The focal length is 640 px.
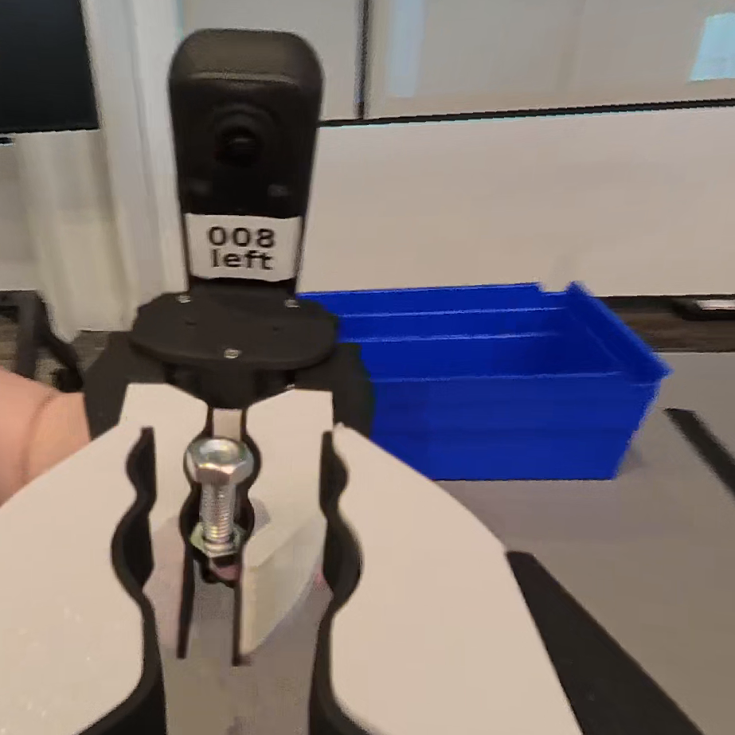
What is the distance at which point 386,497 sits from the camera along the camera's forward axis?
0.343 ft

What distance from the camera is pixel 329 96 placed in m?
2.831

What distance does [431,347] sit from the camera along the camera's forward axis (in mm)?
717

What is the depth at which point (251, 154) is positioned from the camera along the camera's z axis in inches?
8.19

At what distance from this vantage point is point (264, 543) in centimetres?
15.1

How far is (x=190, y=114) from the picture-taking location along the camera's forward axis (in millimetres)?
197

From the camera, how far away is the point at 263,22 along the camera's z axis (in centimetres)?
272.0

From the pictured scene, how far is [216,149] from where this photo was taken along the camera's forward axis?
0.676 ft

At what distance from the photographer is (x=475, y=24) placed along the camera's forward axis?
9.138 feet
